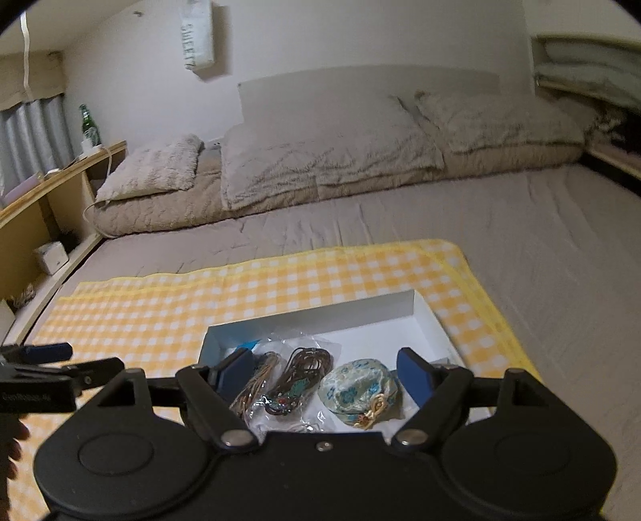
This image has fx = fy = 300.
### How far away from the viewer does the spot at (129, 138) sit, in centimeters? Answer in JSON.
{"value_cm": 100.8}

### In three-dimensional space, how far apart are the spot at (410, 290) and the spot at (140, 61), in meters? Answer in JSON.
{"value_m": 1.350}

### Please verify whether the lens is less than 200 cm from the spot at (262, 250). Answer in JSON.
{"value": true}

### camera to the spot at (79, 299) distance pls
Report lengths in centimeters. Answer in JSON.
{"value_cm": 57.7}

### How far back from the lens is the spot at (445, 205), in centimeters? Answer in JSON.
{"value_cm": 73.7}

